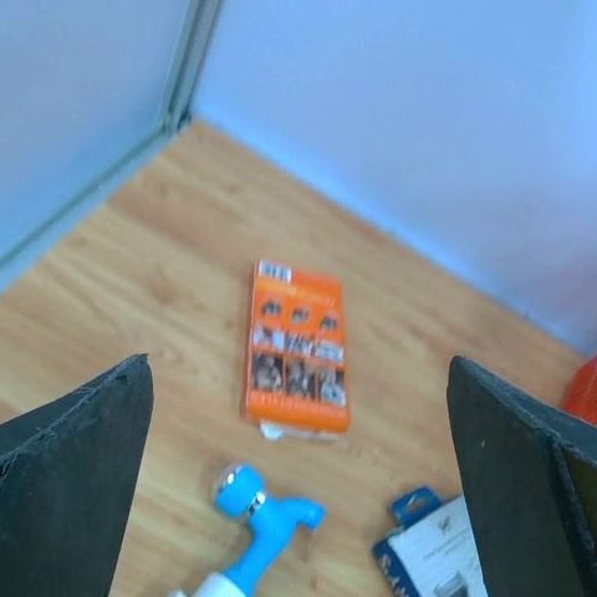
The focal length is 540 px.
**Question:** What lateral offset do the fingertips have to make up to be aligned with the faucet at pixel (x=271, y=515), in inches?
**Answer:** 1.0in left.

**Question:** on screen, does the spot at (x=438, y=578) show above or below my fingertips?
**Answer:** Below.

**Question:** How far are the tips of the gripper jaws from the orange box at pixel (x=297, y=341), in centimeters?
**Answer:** 36.9cm.

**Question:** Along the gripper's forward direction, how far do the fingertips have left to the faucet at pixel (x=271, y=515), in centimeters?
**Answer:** 4.9cm.

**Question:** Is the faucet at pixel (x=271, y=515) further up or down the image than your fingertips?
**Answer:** Down.

